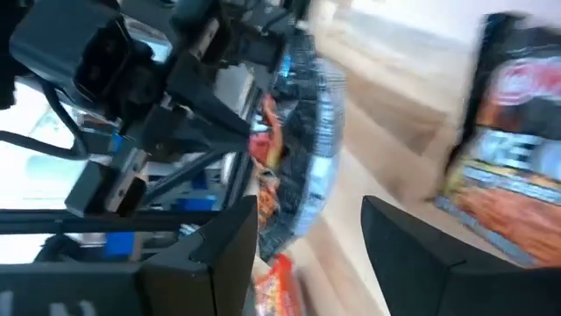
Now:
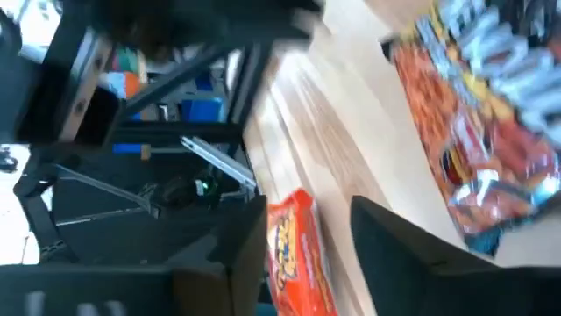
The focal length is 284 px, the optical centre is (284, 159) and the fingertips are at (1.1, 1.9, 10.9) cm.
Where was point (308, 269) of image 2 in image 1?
out of view
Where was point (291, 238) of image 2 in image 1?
[277, 299]
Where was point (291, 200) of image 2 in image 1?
[276, 267]
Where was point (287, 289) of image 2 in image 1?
out of view
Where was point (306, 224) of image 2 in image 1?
[288, 283]
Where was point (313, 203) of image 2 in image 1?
[294, 267]
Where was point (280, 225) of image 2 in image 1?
[266, 292]
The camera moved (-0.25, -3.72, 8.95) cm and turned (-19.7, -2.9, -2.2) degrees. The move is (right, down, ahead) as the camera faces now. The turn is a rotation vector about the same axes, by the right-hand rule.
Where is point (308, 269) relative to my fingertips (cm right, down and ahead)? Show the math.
In image 1: out of view, so can't triangulate
Estimated depth ~ 26.9 cm
Right of the camera ~ 2.3 cm
Down from the camera ~ 10.6 cm
From the fingertips = (right, down, depth) - fingertips = (2.3, 10.6, 26.9) - (1.1, 1.9, 10.9) = (1.2, 8.7, 16.0) cm
Is that point where the fingertips would close? no
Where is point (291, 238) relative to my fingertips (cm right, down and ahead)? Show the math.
In image 1: (277, 299)
Lens distortion: small
With the camera's turn undone = (277, 299) rotated by (19.7, 2.9, 2.2) degrees = (288, 191)
Shift in y = 191 - 238 = -47 px
Pixels from centre = 191 - 159 = 32 px
Depth = (focal length * move down - pixels from centre * move ahead) / shift = (284 * (-3.72) - 32 * 8.95) / (-47) = (-1056.48 - 286.4) / (-47) = -1342.88 / (-47) = 28.6 cm
Right of the camera = (x - centre x) * depth / focal length = (291 - 284) * 28.6 / 284 = 0.7 cm
Down from the camera = (y - centre y) * depth / focal length = (238 - 159) * 28.6 / 284 = 8.0 cm
From the fingertips = (right, down, depth) - fingertips = (0.7, 8.0, 28.6) - (1.1, 1.9, 10.9) = (-0.4, 6.1, 17.7) cm
Is that point where the fingertips would close? no
